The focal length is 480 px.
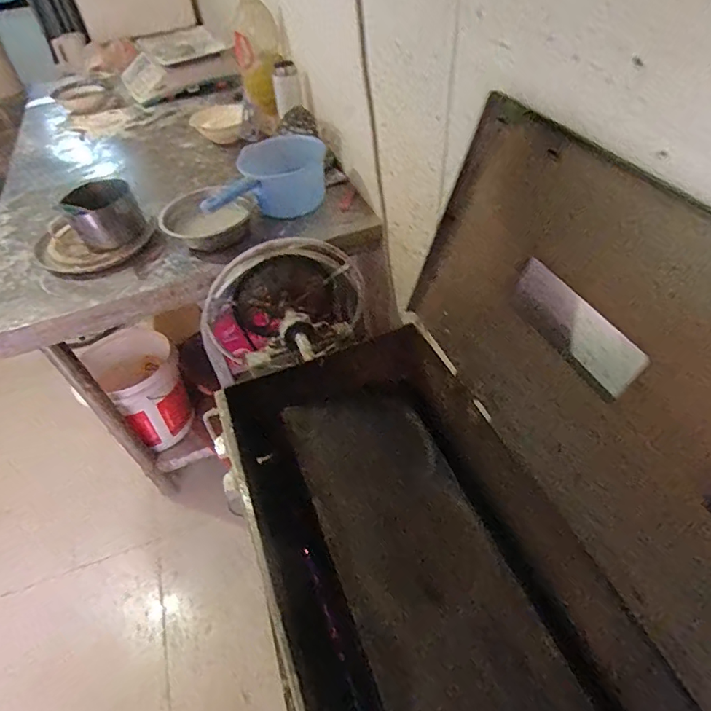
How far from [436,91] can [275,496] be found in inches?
24.50

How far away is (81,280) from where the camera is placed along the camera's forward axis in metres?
0.945

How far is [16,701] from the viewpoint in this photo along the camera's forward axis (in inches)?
44.64

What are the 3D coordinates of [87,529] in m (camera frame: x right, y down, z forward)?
(-0.823, 0.534, 1.468)

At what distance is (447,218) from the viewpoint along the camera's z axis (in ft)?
1.905

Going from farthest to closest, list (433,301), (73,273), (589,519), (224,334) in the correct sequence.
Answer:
(224,334), (73,273), (433,301), (589,519)

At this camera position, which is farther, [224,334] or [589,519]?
[224,334]

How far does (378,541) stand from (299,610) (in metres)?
0.194

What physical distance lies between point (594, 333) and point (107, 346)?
1340mm

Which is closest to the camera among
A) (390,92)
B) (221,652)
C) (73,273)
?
(390,92)

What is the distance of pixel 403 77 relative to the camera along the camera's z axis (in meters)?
0.729

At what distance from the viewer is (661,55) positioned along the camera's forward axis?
0.335 metres

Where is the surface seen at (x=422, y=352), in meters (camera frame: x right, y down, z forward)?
(0.093, -0.005, 0.669)

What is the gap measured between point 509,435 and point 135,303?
73.1 cm

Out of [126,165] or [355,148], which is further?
[126,165]

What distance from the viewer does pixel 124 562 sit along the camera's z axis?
4.493 ft

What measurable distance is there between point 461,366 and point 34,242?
101.2cm

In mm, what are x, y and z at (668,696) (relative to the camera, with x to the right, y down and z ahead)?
(253, 275, 386)

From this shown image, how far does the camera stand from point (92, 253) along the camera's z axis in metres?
0.972

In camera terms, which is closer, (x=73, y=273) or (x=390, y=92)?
(x=390, y=92)

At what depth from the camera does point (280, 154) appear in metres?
1.000

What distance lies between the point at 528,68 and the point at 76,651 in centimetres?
154.4

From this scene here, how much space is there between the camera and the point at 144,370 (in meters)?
1.516
